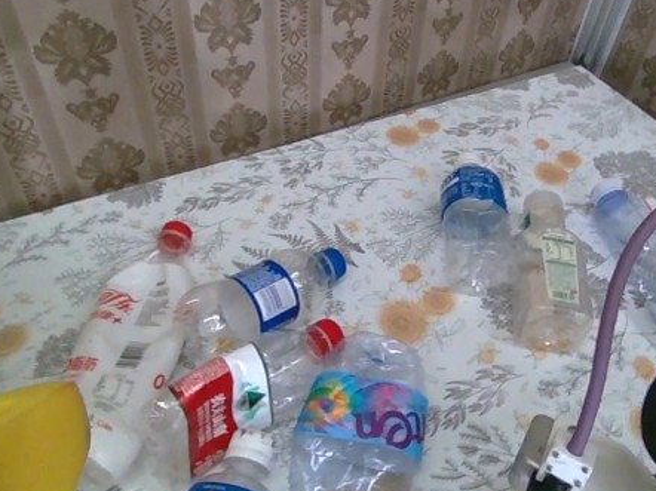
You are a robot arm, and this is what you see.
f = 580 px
**Question:** From the camera's view, does putting your hand on the left side of the white cap at pixel (250, 444) and pushing move the white cap at pixel (250, 444) toward the milky white plastic bottle at pixel (128, 347)?
A) no
B) yes
**Answer:** A

**Question:** To push the white cap at pixel (250, 444) toward the milky white plastic bottle at pixel (128, 347), which side of the white cap at pixel (250, 444) does my hand go on, left or right, from the camera's view?
A) right
B) left
**Answer:** A

